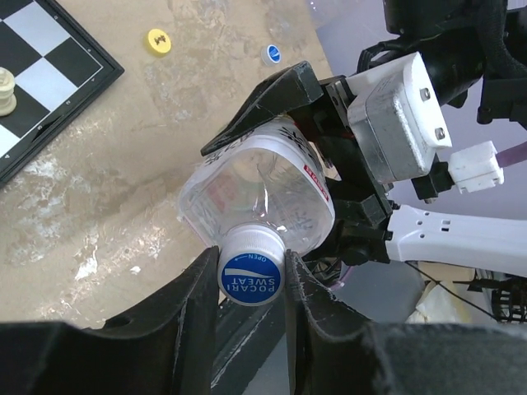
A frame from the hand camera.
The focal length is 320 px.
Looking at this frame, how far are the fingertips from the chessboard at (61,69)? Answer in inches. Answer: 10.9 inches
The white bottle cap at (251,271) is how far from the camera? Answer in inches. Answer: 5.0 inches
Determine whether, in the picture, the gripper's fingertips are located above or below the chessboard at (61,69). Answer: below
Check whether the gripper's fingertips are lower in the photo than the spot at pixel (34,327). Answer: no
